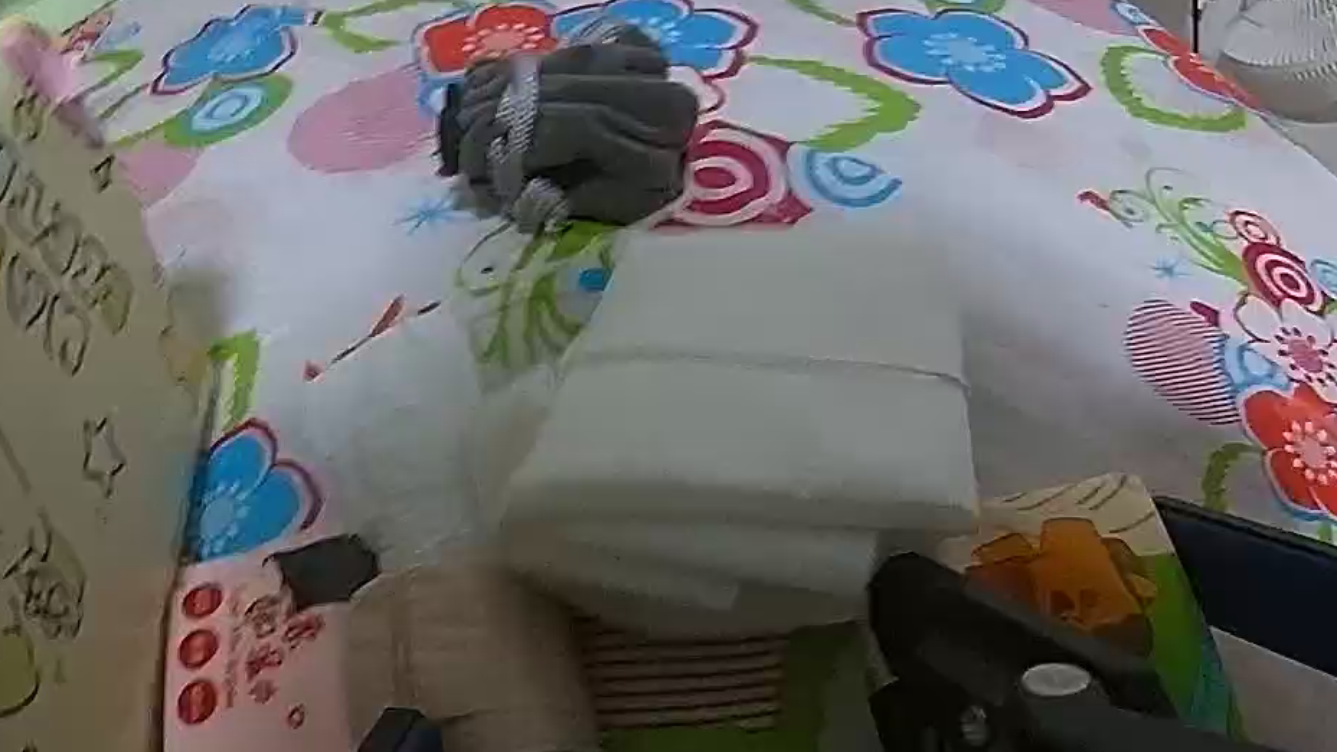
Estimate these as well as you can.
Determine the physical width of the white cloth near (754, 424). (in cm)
8.1 cm

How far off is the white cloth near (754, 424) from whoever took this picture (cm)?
12.7 cm

